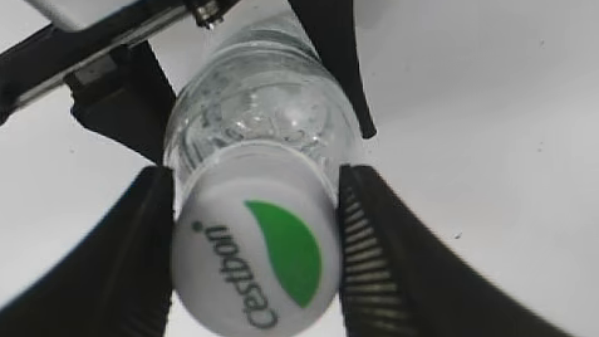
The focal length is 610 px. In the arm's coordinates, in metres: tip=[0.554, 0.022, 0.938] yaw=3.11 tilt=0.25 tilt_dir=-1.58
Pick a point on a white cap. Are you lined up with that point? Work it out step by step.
White cap: pixel (256, 265)
Going straight down, the gripper lands at: (258, 212)
Gap right in the image ≈ -0.001 m
Gap up in the image ≈ -0.002 m
Image right, in the arm's axes = (cos(yaw), sin(yaw)) = (cos(3.11), sin(3.11)) = (-1.000, 0.032)
Image up, in the arm's axes = (-sin(yaw), cos(yaw)) = (-0.032, -1.000)
Move = gap right × image right + gap up × image up = -0.001 × (-1.000, 0.032) + (-0.002) × (-0.032, -1.000) = (0.001, 0.002) m
New position = tip + move = (0.554, 0.022) + (0.001, 0.002) = (0.555, 0.024) m
Distance to move = √(0.001² + 0.002²) = 0.002 m
Lined up (within 0.02 m)? 0.002 < 0.02, so yes
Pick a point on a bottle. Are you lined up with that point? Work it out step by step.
Bottle: pixel (251, 107)
Going straight down, the gripper lands at: (258, 212)
Gap right in the image ≈ -0.001 m
Gap up in the image ≈ 0.012 m
Image right, in the arm's axes = (cos(yaw), sin(yaw)) = (cos(3.11), sin(3.11)) = (-1.000, 0.032)
Image up, in the arm's axes = (-sin(yaw), cos(yaw)) = (-0.032, -1.000)
Move = gap right × image right + gap up × image up = -0.001 × (-1.000, 0.032) + 0.012 × (-0.032, -1.000) = (0.001, -0.012) m
New position = tip + move = (0.554, 0.022) + (0.001, -0.012) = (0.555, 0.010) m
Distance to move = √(0.001² + (-0.012)²) = 0.012 m
Lined up (within 0.02 m)? 0.012 < 0.02, so yes
